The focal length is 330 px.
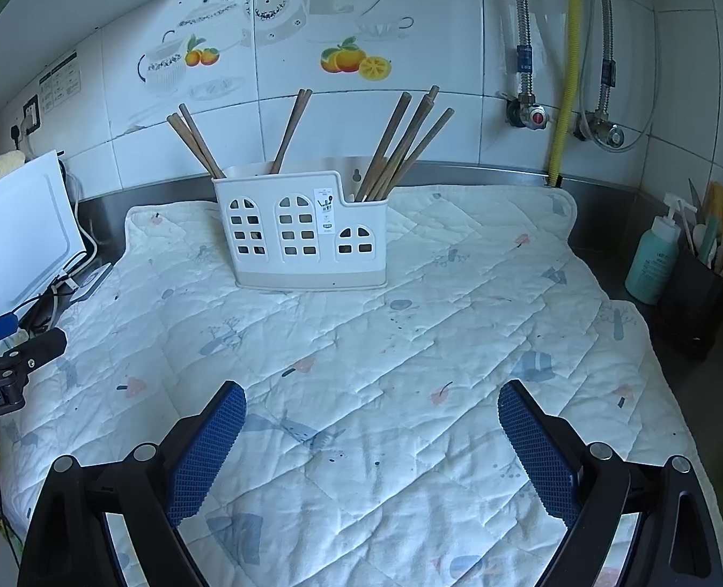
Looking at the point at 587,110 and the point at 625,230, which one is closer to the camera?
the point at 587,110

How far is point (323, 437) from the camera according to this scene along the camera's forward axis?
0.758 ft

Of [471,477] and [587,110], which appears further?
[587,110]

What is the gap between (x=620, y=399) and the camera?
0.729 feet

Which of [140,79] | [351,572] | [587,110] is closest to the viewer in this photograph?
[351,572]

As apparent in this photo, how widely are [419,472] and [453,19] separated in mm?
527

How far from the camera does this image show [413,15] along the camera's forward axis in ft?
1.08

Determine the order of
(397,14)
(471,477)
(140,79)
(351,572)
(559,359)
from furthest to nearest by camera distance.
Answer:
(140,79) → (397,14) → (559,359) → (471,477) → (351,572)

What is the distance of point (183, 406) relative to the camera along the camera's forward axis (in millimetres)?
251

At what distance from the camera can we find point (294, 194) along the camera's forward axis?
32.3 cm

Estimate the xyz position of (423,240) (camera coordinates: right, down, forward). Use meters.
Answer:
(0.091, -0.079, 0.479)

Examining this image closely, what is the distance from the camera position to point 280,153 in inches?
13.87

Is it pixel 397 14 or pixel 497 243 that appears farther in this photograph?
pixel 497 243

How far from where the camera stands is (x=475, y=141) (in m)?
0.43

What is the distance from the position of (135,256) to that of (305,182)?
403 mm

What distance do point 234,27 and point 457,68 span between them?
338 mm

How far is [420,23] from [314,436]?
50.4 centimetres

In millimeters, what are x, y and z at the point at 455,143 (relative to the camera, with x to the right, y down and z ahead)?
(138, -221, 438)

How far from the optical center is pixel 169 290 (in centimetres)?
40.1

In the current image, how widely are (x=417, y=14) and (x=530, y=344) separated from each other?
0.45 meters

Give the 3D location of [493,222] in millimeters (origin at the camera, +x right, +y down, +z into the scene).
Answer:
(199, -107, 463)

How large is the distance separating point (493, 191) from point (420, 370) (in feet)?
0.99

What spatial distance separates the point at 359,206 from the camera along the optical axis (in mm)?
331
